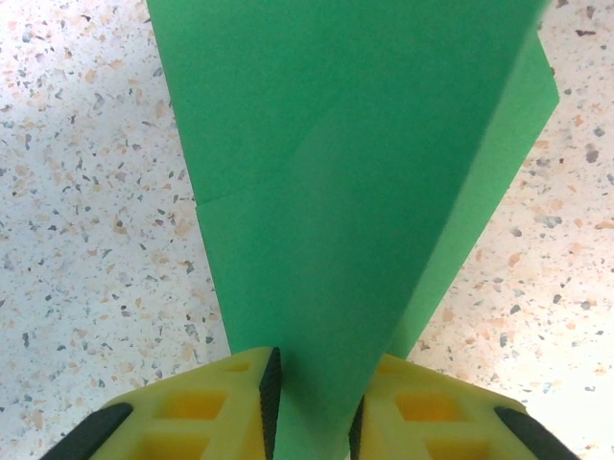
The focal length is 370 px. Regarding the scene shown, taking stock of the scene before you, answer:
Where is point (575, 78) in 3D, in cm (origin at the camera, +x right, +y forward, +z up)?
(6.7, 9.2, 3.8)

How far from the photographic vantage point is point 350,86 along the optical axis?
0.287ft

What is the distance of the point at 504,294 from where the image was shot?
9.3 cm

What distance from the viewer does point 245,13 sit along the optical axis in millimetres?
103

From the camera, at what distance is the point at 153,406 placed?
2.46 inches

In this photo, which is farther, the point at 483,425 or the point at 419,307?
the point at 419,307

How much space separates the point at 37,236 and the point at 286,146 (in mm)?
84

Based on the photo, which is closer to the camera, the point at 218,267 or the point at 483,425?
the point at 483,425

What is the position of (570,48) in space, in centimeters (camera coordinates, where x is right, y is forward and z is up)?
(6.6, 9.2, 4.5)

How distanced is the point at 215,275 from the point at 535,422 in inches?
3.14

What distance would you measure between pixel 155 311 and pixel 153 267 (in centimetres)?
1.3

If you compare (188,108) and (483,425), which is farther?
(188,108)

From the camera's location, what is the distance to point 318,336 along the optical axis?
8.5cm

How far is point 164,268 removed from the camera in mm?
108

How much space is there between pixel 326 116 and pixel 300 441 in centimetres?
8.0

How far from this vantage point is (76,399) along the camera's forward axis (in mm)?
112

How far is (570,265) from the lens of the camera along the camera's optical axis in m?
0.09
